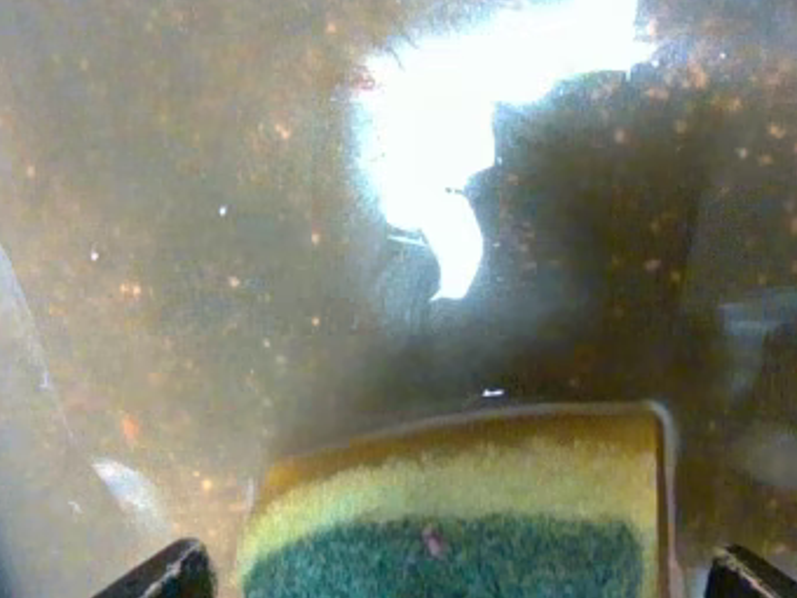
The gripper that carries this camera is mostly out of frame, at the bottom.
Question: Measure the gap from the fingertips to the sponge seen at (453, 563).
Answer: From the end effector fingertips to the sponge seen at (453, 563) it is 2 millimetres.

